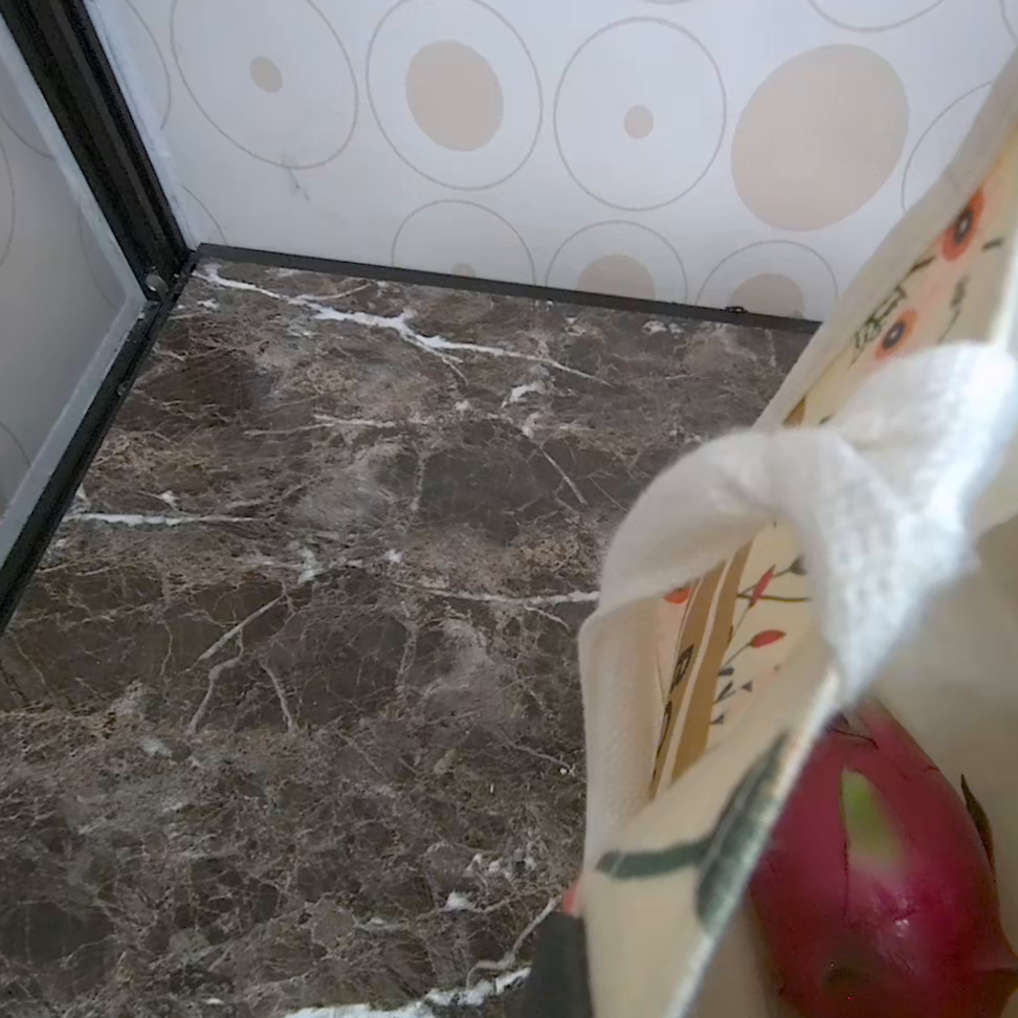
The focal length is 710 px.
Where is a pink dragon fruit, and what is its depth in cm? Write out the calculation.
Location: (900, 968)
Endpoints: (781, 992), (987, 829)
Size in the image = √((987 - 781)² + (992 - 829)²) = 263 px
True size ≈ 8.9 cm
Distance from the camera = focal length × true size / size in the image = 710 × 8.9 / 263 = 24.0 cm
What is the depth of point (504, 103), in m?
0.424
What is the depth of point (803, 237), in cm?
48.3
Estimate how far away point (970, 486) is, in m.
0.067
